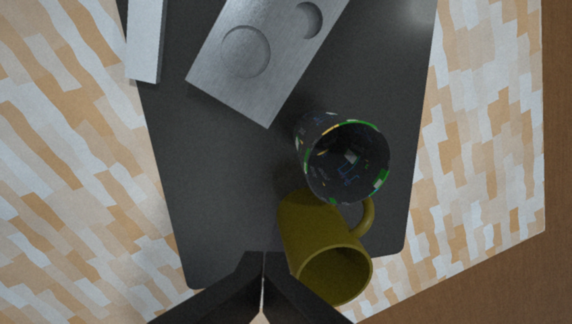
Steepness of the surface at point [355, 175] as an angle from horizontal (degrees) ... 84
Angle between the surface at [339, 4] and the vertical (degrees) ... 90
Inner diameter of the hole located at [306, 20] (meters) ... 0.03
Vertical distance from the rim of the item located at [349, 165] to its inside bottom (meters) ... 0.09
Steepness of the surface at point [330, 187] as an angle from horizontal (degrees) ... 84
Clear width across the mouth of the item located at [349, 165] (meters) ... 0.07
